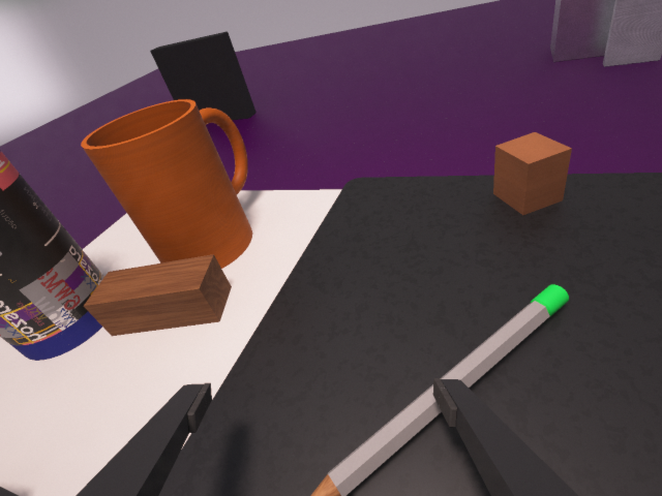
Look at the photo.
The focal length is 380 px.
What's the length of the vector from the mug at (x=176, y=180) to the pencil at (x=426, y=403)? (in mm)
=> 174 millimetres
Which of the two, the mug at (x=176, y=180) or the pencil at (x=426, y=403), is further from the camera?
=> the mug
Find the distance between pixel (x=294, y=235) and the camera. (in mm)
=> 268 millimetres
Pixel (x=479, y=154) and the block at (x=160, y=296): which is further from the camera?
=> pixel (x=479, y=154)
